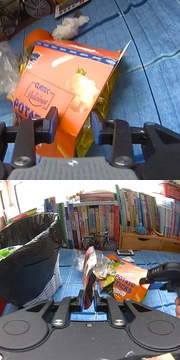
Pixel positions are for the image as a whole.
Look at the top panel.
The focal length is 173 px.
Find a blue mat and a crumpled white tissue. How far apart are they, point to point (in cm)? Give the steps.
Blue mat: pixel (179, 38), depth ~ 19.8 cm
Crumpled white tissue: pixel (69, 26), depth ~ 29.4 cm
Offset in the image plane ~ 15.3 cm
Depth offset = 29.4 - 19.8 = 9.6 cm
Total distance = sqrt(offset in the image plane**2 + depth offset**2) = sqrt(15.3**2 + 9.6**2) = 18.1 cm
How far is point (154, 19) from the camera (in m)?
0.23
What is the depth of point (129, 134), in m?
0.08
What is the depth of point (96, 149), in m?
0.20
